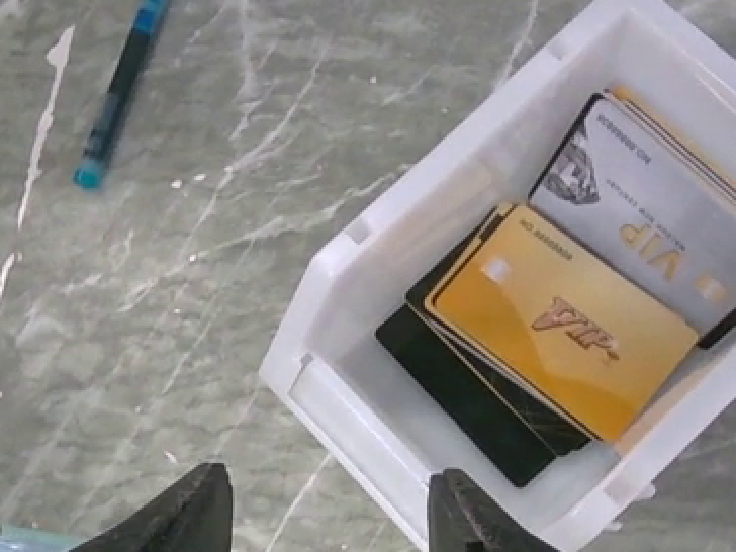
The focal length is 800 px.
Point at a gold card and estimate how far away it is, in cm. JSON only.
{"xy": [530, 300], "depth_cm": 30.6}
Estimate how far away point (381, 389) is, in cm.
32.2
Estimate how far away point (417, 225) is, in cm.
27.1
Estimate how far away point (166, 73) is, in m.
0.360
